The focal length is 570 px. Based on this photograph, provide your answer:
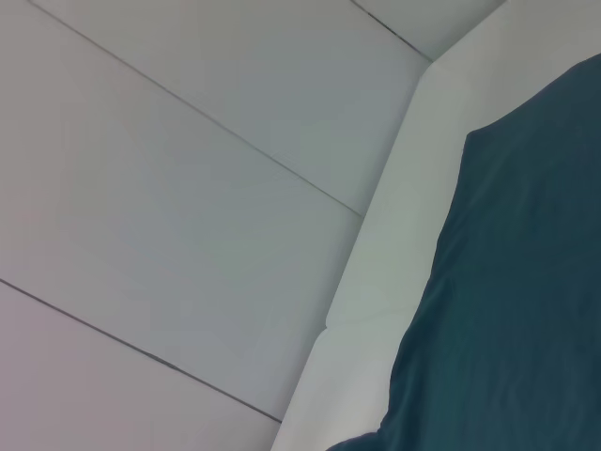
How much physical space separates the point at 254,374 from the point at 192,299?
14.7cm

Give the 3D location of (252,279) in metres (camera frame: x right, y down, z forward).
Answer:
(-0.085, 0.081, 0.892)

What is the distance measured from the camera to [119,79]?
88.7 cm

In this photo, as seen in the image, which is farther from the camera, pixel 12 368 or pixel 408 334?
pixel 12 368

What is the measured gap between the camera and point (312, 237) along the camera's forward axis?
3.115 ft

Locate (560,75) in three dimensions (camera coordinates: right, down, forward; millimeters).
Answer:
(295, -177, 669)

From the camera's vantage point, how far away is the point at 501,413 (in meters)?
0.47

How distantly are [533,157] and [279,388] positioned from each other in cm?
49.8

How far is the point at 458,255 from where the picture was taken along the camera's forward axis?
0.65 metres

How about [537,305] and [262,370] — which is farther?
[262,370]

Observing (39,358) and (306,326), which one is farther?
(306,326)

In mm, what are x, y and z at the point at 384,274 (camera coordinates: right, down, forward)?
(110, 66, 800)

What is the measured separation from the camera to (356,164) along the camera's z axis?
1.01m

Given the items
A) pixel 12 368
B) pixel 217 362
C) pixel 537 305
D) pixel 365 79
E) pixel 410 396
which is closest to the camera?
pixel 537 305

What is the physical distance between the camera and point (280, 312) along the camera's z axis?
0.90 meters

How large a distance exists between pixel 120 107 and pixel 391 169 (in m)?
0.45

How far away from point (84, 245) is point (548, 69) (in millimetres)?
658

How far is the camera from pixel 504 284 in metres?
0.55

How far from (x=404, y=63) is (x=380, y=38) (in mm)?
65

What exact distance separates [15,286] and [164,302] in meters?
0.20

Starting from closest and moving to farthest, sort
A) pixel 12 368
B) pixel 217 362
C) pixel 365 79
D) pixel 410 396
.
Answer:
pixel 410 396 < pixel 12 368 < pixel 217 362 < pixel 365 79

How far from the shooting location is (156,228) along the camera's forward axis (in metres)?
0.85

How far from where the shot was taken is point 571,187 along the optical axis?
54.1 centimetres
